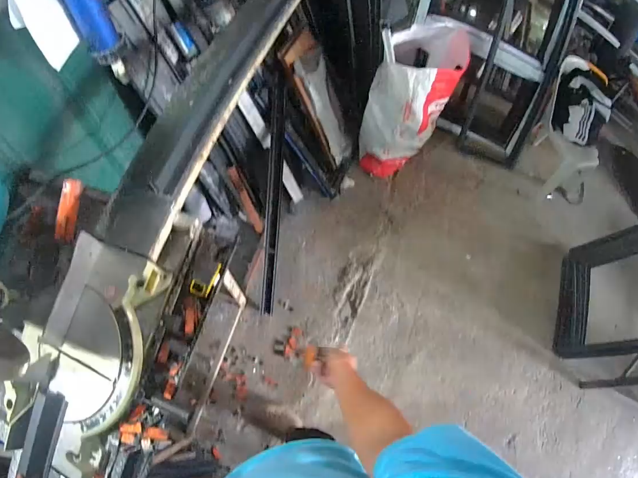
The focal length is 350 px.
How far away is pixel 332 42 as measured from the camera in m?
1.519

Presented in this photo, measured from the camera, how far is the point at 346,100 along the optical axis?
1.631 meters

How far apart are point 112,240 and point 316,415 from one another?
1038 mm

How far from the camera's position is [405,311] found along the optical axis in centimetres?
148.2

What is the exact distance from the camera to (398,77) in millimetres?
1104

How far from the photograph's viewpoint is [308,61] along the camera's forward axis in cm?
129.8

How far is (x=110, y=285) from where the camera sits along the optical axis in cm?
55.8

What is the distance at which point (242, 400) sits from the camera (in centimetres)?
127.3

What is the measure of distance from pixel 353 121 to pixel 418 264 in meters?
0.740

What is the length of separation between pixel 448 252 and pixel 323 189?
649mm

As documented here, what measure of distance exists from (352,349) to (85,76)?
1.379m

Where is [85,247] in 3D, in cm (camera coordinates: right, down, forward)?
(-41.1, 0.7, 53.1)

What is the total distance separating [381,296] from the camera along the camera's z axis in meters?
1.505

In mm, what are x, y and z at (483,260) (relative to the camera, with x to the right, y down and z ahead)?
(813, 80, 1597)

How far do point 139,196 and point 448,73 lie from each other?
1098 mm

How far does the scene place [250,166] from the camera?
1350mm

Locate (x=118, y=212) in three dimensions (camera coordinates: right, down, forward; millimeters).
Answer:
(-387, -60, 611)
